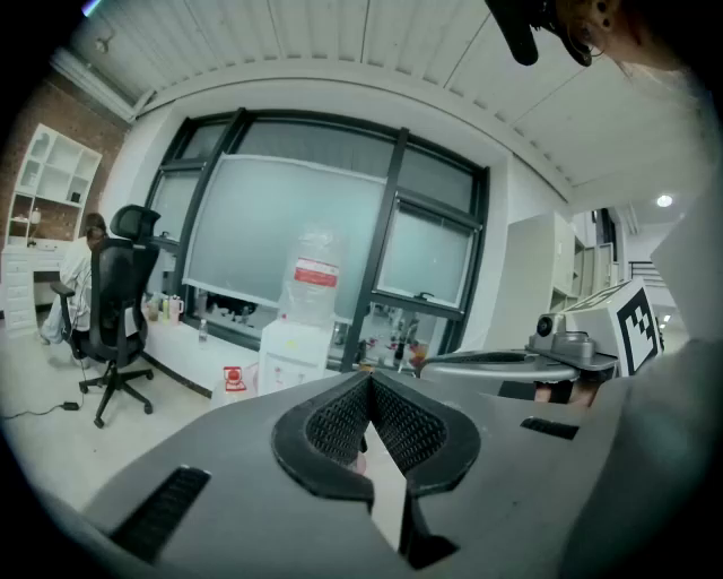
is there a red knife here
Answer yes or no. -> no
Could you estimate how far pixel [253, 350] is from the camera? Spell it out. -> one hundred nineteen centimetres
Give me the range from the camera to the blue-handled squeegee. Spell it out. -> blue-handled squeegee not visible
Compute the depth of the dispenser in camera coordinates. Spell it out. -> sixty-six centimetres
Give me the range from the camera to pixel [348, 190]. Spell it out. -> one hundred twenty-four centimetres
